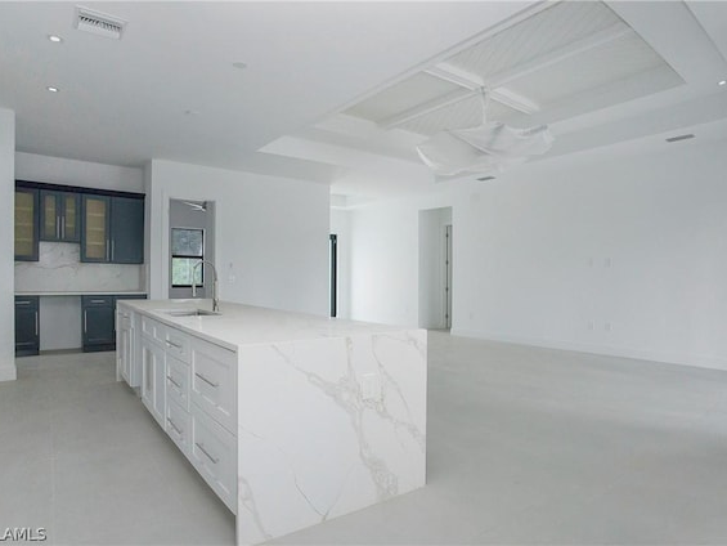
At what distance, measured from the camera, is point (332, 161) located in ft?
21.8

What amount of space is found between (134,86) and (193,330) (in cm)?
273

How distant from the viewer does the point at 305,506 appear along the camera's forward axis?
2.04m

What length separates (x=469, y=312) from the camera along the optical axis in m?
8.69

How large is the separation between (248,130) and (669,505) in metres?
4.87

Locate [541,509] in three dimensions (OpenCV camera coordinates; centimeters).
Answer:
(85, 113, 219)

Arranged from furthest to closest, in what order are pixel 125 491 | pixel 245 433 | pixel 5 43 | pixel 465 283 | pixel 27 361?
pixel 465 283 → pixel 27 361 → pixel 5 43 → pixel 125 491 → pixel 245 433

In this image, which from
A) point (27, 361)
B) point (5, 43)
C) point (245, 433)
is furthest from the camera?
point (27, 361)

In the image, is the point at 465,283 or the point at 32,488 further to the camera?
the point at 465,283

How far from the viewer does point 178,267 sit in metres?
7.43

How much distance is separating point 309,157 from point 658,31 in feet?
13.9

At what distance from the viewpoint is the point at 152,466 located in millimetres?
2654

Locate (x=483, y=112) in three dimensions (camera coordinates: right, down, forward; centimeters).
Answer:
(140, -188, 539)

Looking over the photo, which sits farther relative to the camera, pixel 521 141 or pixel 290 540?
pixel 521 141

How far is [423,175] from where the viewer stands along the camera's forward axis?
7860 mm

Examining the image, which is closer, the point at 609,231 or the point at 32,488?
the point at 32,488

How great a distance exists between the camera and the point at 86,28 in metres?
3.02

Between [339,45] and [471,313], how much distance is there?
629cm

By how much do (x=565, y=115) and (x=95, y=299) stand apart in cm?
658

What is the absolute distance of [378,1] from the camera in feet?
8.85

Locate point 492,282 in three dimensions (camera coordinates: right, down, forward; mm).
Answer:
(2316, 172, 8265)

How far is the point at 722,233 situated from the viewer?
5.61 meters

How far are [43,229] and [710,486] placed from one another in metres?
7.29
